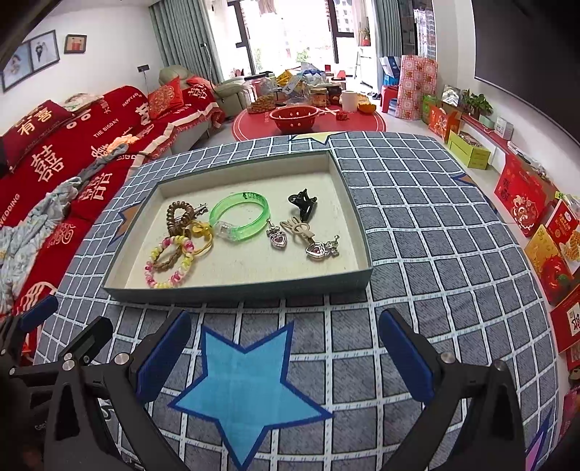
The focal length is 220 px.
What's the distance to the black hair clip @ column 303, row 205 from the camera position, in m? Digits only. 0.251
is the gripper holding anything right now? No, it's empty
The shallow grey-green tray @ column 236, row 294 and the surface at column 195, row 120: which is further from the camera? surface at column 195, row 120
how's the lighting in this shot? Bright, daylight from the window
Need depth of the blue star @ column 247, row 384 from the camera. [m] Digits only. 0.151
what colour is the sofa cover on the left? Mostly red
